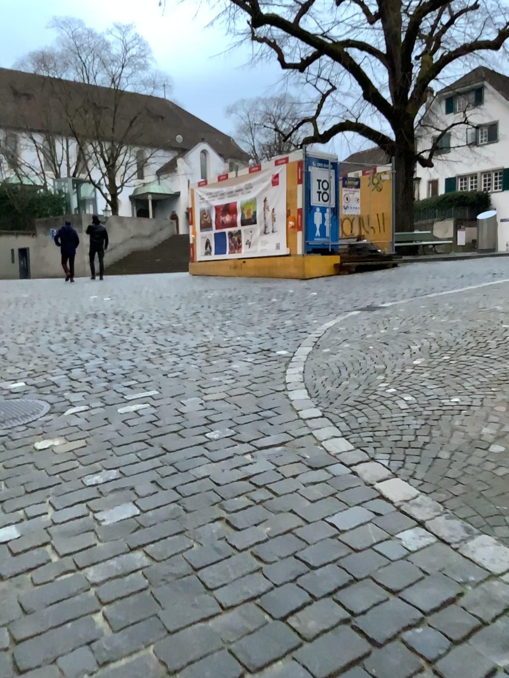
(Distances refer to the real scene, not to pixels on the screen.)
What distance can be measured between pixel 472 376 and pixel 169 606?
3057mm

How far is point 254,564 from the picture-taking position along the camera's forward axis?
2.18 meters

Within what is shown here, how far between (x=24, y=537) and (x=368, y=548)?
56.8 inches

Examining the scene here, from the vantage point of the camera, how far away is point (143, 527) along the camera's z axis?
246 cm

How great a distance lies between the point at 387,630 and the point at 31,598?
4.03 feet

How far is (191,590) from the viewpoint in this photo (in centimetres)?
202

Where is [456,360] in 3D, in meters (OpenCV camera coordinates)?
(1.68, 0.24, 4.70)

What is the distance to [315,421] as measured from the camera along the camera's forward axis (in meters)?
3.73

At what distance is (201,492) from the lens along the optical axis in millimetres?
2775

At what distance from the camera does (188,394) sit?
14.3ft

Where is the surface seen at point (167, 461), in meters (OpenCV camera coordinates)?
(-0.48, 0.72, 3.15)

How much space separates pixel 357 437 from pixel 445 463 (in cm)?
60

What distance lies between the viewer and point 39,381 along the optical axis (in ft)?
15.5

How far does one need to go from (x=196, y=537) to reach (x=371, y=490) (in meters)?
0.91

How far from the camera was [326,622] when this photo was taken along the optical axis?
187 cm

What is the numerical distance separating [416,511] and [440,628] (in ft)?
2.40

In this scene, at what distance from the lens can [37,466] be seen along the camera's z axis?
3.12 m

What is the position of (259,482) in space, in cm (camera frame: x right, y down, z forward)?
(3, 77, 288)
